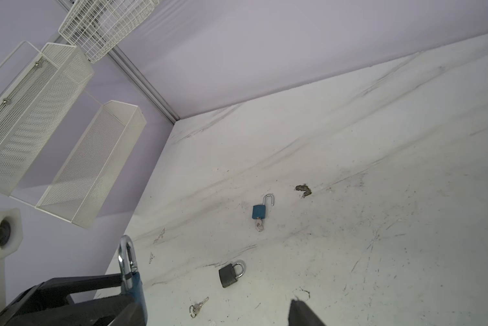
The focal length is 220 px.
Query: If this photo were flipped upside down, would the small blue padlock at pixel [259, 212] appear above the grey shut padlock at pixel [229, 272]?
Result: no
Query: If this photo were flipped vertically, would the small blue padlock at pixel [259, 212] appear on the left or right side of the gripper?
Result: right
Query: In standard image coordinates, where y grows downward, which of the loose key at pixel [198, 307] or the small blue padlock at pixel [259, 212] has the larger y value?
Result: the loose key
